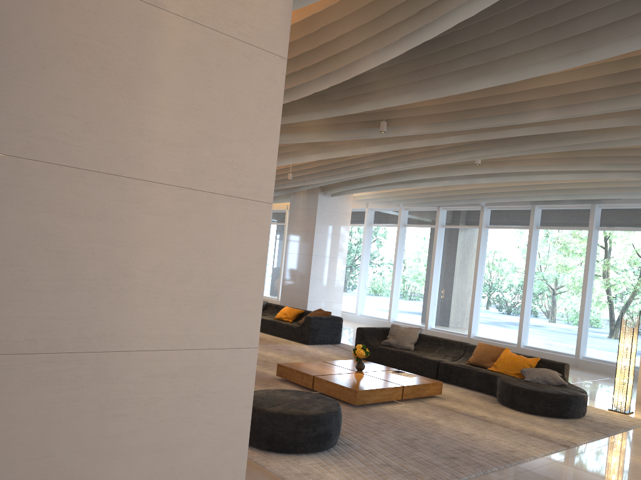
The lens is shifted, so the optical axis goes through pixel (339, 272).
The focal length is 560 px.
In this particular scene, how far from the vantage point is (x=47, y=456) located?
1865mm

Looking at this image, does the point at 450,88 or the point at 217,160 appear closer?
the point at 217,160

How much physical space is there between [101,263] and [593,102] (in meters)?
5.45

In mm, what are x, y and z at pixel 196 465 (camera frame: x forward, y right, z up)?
(2241, -577, -782)

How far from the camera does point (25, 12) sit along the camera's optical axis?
173cm

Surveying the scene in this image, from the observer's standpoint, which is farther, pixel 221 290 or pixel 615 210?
pixel 615 210

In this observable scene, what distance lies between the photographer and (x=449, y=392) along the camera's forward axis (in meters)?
7.86

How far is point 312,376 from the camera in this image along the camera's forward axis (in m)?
7.03

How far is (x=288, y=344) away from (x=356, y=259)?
22.9 ft

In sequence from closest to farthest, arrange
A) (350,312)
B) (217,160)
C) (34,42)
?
(34,42) → (217,160) → (350,312)

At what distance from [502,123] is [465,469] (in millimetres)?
3948

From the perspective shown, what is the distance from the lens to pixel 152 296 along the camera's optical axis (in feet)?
6.78

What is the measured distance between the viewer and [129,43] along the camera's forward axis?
1943 mm

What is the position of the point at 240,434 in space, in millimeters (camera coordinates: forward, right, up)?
(2369, -423, -693)

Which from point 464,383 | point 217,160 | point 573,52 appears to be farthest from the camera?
point 464,383

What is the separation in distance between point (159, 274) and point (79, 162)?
0.48m

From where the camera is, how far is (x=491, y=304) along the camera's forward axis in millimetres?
13714

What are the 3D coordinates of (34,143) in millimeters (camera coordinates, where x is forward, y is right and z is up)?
(1771, -973, 411)

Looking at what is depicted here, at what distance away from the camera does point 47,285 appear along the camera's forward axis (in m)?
1.83

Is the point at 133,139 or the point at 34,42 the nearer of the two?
the point at 34,42

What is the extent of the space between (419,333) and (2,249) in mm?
8684

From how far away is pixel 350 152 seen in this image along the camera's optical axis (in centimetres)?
926

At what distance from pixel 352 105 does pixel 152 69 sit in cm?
497
